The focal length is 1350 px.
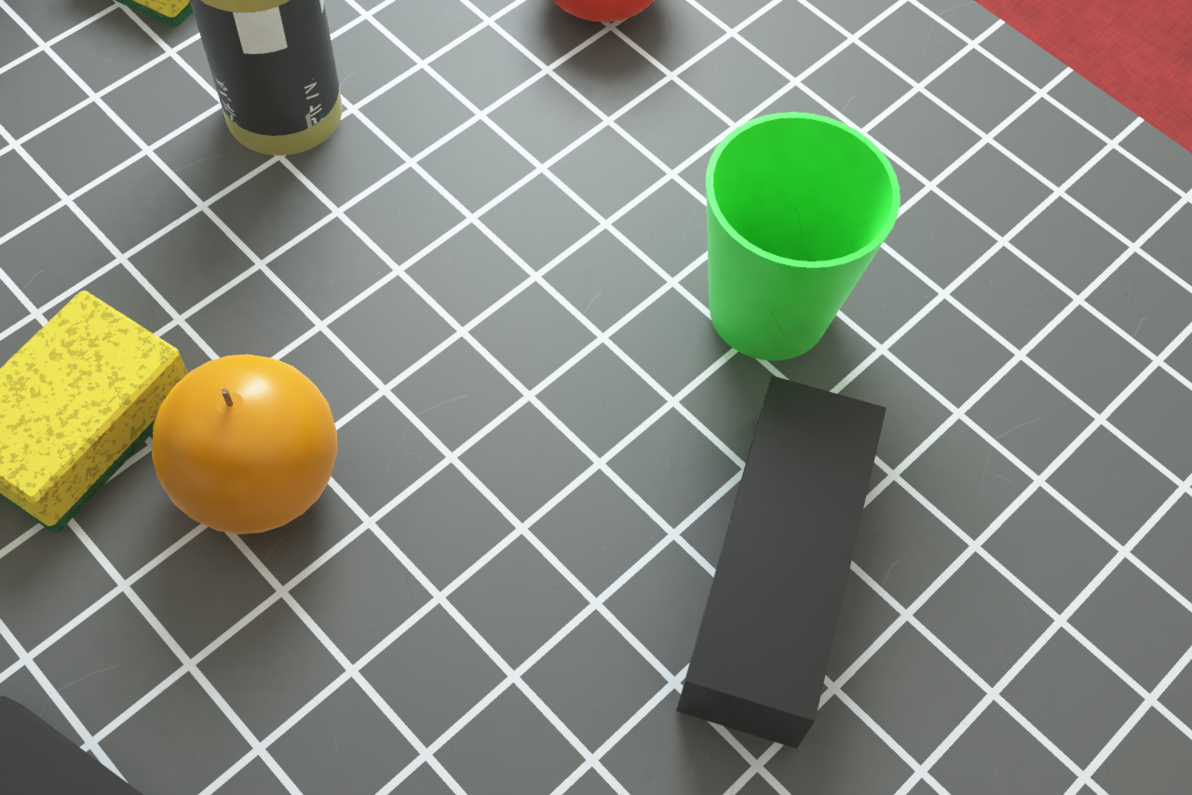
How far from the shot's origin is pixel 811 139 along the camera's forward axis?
0.584m

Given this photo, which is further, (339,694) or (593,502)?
(593,502)

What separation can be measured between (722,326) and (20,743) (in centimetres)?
34.0

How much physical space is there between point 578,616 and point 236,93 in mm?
296

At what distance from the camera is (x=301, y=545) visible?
0.570 meters

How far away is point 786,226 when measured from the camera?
627mm

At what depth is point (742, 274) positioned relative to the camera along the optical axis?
56.1cm

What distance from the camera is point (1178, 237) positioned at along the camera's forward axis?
66.9 cm

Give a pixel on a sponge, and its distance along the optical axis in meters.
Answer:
(78, 407), 0.561 meters

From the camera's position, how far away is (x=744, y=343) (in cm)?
61.5

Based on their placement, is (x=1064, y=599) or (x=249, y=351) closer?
(x=1064, y=599)

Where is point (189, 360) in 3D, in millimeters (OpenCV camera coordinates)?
(-185, -17, 612)

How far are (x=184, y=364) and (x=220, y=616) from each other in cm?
12.4

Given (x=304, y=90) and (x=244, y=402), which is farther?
(x=304, y=90)

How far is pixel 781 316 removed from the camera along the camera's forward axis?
58.0 centimetres

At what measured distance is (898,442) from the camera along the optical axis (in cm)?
60.6

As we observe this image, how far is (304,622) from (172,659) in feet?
0.176

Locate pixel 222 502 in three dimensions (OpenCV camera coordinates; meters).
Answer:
(-0.146, 0.041, 0.525)
